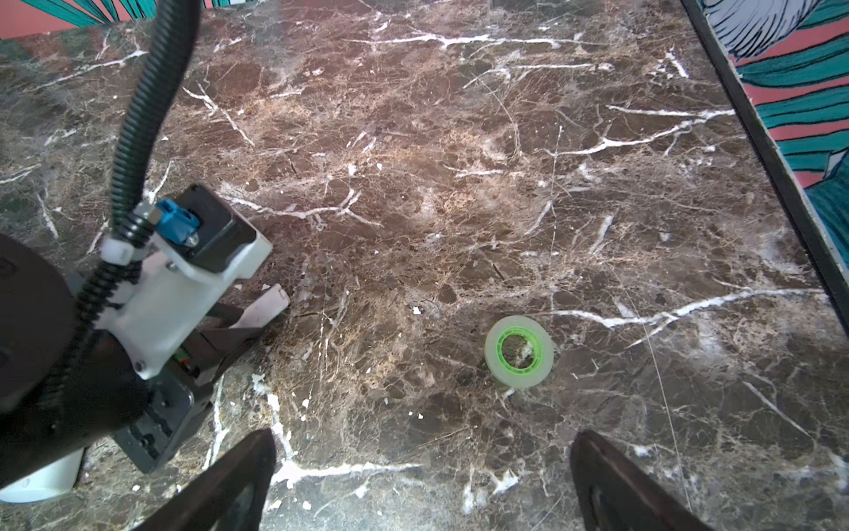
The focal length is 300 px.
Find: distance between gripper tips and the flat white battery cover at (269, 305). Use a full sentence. The flat white battery cover at (269, 305) sits 8.6 inches from the gripper's fingertips.
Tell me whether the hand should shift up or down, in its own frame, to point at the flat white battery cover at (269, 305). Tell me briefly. The gripper should go down.
